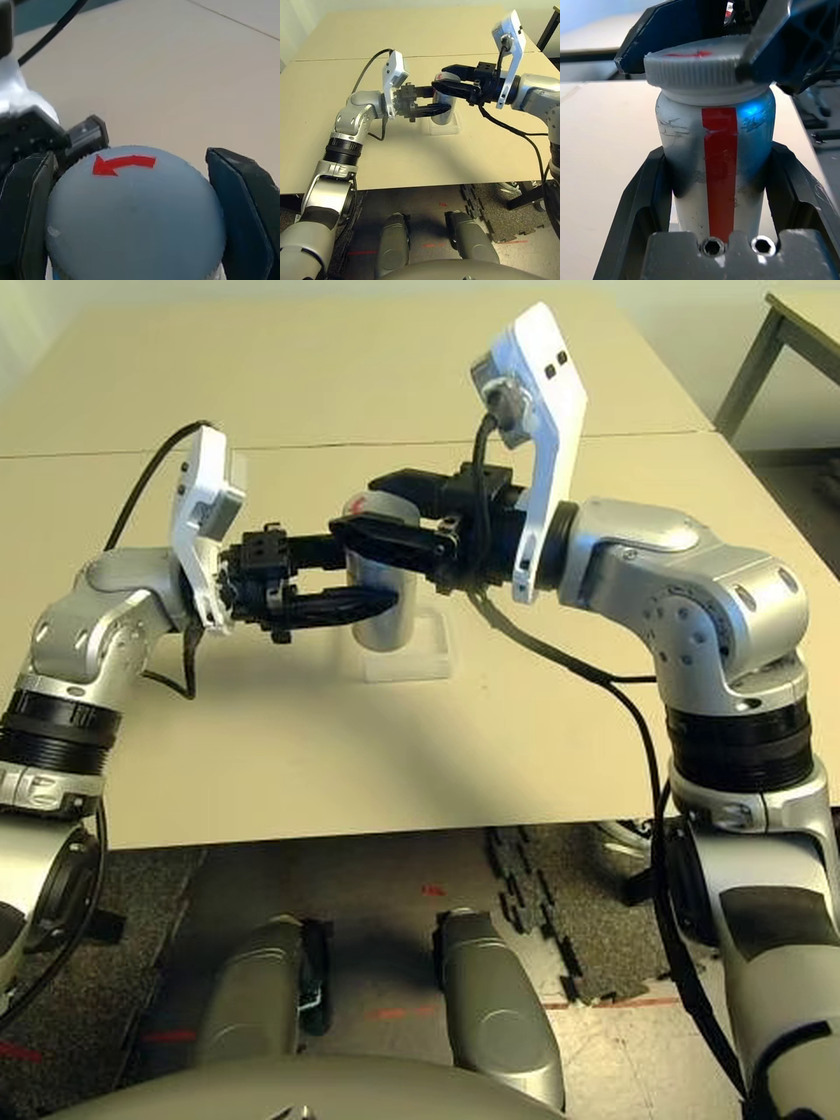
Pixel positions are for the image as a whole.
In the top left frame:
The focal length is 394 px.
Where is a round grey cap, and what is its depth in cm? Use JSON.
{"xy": [134, 219], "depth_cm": 10.3}
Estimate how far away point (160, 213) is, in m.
0.104
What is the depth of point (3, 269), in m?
0.078
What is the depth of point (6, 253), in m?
0.080
